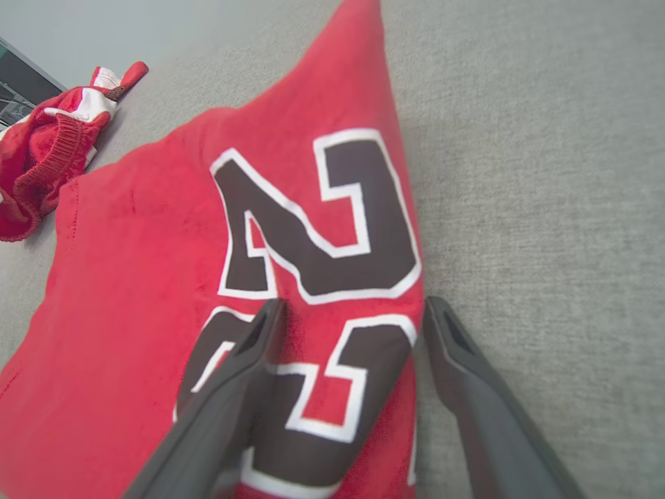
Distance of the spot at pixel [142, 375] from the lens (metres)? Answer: 0.12
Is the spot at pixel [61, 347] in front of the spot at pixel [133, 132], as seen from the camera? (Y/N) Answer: Y
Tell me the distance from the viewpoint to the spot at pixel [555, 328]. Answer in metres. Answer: 0.08
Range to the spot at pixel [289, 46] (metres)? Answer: 0.22
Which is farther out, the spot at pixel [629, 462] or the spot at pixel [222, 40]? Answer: spot at pixel [222, 40]
